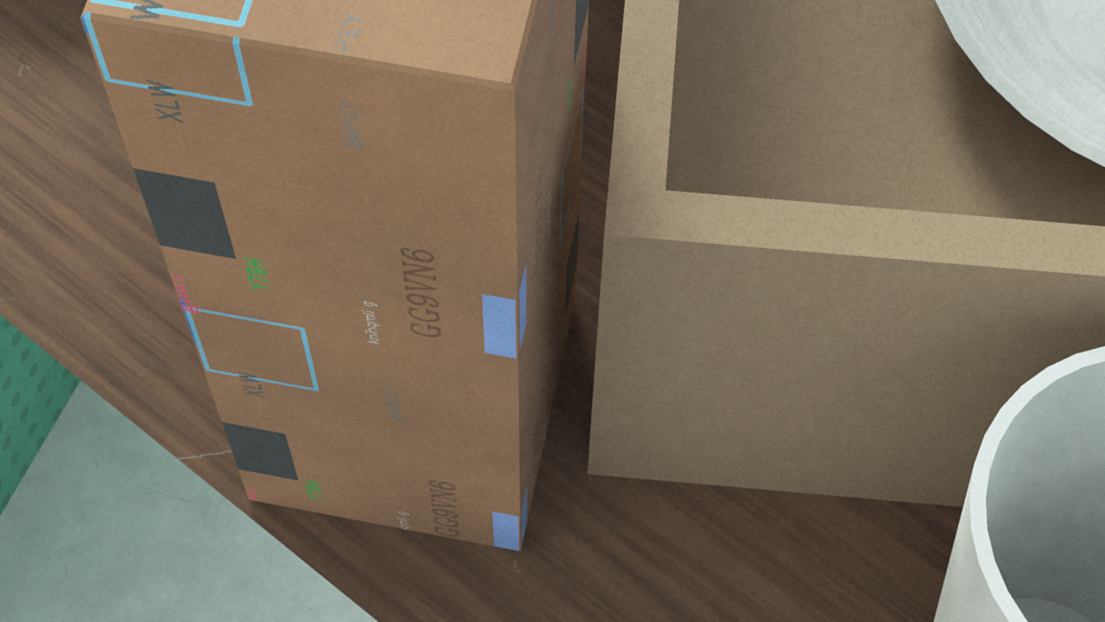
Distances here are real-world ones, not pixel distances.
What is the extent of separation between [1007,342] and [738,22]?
6.94 inches

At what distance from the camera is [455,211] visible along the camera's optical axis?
322mm

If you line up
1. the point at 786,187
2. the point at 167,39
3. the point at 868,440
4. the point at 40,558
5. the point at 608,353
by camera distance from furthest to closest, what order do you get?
the point at 40,558
the point at 786,187
the point at 868,440
the point at 608,353
the point at 167,39

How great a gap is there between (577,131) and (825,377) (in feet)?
0.255

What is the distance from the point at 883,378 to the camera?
16.16 inches

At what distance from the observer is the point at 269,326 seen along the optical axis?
0.377 meters

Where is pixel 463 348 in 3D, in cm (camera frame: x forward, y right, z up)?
(36.8, -1.8, -0.7)

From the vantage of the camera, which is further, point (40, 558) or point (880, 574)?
point (40, 558)

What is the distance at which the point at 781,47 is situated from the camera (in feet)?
1.747

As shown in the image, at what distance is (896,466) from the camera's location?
1.481ft

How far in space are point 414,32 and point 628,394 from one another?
157 mm

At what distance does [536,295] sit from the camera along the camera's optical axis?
38.2 centimetres

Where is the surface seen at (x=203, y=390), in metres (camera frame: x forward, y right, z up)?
(0.482, -0.091, -0.021)

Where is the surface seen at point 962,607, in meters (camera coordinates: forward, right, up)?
(0.368, 0.081, -0.059)

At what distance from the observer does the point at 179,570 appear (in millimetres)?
1418

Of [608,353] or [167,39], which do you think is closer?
[167,39]

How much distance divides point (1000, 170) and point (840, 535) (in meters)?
0.118

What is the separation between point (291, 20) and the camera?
29.1cm

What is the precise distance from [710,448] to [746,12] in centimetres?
14.9

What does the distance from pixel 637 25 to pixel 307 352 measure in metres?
0.097

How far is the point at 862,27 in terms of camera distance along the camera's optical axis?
21.10 inches

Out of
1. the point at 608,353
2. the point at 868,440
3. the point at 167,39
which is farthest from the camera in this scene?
the point at 868,440
